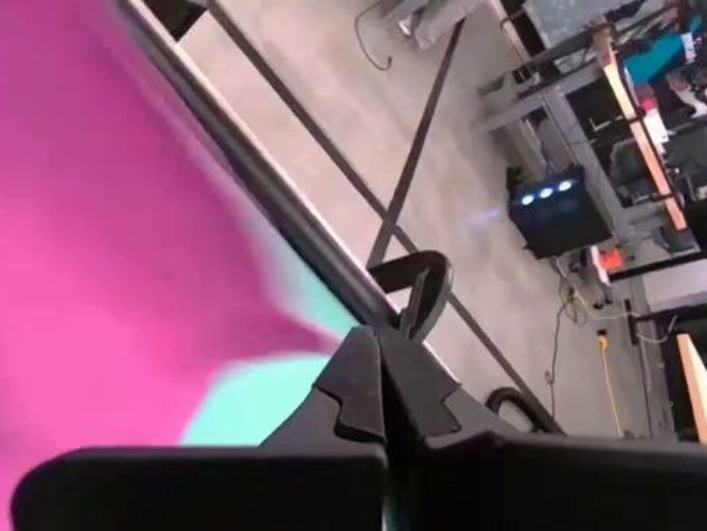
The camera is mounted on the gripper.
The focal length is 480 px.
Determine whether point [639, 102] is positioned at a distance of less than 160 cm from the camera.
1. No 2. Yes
1.
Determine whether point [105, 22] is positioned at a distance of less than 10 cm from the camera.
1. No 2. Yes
1.
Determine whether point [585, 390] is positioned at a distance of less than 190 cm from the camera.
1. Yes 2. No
2.
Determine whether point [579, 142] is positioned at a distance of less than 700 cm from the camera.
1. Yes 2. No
1.
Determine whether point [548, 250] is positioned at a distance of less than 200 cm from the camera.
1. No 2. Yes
1.
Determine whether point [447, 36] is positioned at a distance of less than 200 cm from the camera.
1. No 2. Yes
1.
